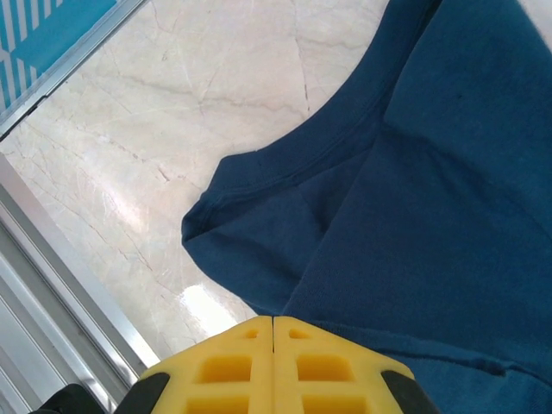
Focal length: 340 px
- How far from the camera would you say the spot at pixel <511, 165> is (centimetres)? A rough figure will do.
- 18 cm
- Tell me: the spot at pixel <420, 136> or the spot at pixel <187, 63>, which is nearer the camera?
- the spot at pixel <420, 136>
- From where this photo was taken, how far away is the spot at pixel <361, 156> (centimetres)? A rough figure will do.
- 20 cm
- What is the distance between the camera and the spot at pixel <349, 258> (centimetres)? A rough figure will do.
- 18 cm
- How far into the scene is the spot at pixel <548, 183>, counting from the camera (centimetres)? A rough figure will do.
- 17 cm
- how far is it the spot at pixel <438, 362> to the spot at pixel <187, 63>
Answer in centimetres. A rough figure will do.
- 23 cm
